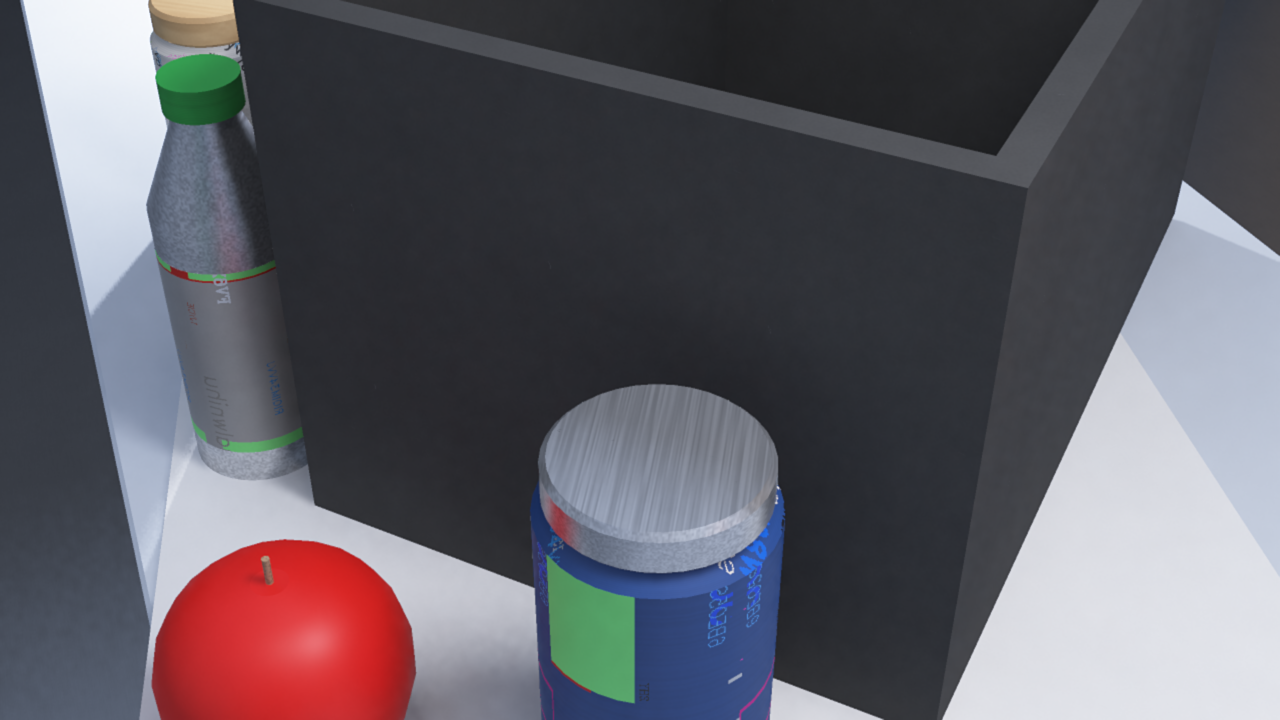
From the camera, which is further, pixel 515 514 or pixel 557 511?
pixel 515 514

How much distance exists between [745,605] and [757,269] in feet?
0.327

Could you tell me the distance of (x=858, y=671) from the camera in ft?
1.814

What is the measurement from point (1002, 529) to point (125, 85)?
0.608 metres

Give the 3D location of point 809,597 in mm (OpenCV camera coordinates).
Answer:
(57, 80, 544)

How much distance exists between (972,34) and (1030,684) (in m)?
0.365

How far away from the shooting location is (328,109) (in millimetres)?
522

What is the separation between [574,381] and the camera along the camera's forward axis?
0.539 metres

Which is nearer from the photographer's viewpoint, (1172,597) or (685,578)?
(685,578)

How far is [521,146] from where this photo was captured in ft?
1.618

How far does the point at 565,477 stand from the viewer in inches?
17.41

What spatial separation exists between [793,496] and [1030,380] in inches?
3.38

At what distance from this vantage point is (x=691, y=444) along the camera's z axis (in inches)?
17.85

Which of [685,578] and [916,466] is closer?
[685,578]

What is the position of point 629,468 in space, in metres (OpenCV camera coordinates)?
(-0.003, 0.030, 0.445)

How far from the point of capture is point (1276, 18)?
2577 millimetres

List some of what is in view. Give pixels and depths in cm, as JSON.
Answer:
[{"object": "bottle", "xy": [222, 274], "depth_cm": 59.8}]

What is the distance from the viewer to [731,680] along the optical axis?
1.519 feet
